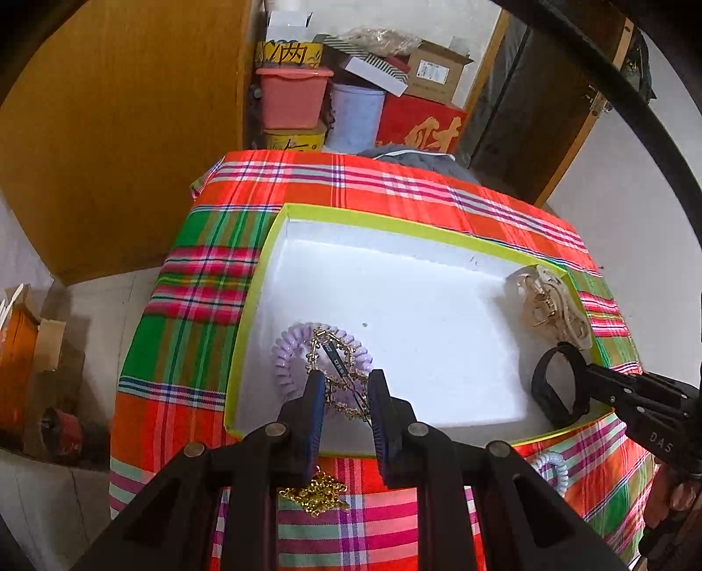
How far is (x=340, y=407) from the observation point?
5.31 inches

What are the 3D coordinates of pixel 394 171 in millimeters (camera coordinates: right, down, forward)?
(55, -160, 289)

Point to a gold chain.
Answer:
[338,374]

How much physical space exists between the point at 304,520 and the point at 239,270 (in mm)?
160

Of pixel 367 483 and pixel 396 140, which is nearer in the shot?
pixel 367 483

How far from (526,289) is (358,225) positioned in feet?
0.516

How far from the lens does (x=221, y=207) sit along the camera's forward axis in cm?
20.8

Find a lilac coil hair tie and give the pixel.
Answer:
(286, 361)

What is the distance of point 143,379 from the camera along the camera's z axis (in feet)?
0.398

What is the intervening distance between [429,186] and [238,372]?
283 mm

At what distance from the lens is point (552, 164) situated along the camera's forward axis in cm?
119.2

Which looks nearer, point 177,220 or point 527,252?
point 527,252

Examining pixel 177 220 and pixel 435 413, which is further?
pixel 177 220

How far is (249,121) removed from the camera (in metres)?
0.542

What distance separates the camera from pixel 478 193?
0.308 m

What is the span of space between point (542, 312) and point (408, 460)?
0.187 m

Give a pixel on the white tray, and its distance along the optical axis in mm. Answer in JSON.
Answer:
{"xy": [395, 281], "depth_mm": 193}

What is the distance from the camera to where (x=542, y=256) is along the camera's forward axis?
269mm

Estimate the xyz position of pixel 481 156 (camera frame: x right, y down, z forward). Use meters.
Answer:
(0.926, -1.040, 1.497)

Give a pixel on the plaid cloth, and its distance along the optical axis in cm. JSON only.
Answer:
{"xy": [185, 272], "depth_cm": 16.7}

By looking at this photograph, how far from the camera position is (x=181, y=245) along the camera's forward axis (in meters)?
0.179
